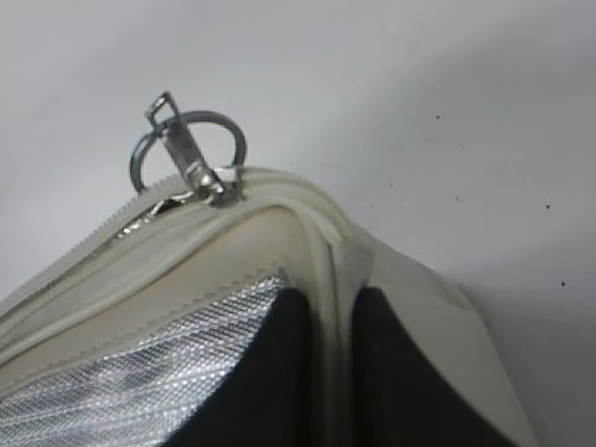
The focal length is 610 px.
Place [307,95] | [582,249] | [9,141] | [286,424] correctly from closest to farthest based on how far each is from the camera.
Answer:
[286,424], [582,249], [307,95], [9,141]

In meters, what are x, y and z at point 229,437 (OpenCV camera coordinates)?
(-0.008, 0.025, 0.073)

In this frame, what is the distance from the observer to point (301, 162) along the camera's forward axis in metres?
0.27

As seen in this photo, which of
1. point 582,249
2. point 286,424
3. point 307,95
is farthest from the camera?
point 307,95

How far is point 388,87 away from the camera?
253mm

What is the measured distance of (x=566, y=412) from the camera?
0.19m

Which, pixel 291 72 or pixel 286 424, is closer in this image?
pixel 286 424

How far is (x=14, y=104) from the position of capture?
1.259ft

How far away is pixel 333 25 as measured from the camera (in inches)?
10.90

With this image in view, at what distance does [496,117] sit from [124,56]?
0.21 metres

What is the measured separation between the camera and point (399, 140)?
9.61 inches

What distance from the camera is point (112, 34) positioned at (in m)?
0.35

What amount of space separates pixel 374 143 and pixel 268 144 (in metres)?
0.05

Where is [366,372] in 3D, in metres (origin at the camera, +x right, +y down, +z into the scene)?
(0.010, 0.022, 0.089)

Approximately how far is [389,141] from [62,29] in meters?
0.24

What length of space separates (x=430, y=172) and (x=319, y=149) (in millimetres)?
53

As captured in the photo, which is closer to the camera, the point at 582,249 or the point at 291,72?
the point at 582,249

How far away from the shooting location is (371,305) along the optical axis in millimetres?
108

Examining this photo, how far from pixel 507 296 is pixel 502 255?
1.5cm

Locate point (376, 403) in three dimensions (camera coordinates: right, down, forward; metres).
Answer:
(0.010, 0.024, 0.080)

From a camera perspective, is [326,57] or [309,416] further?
[326,57]

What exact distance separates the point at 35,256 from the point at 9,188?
53 mm

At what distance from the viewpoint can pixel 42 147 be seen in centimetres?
35.9
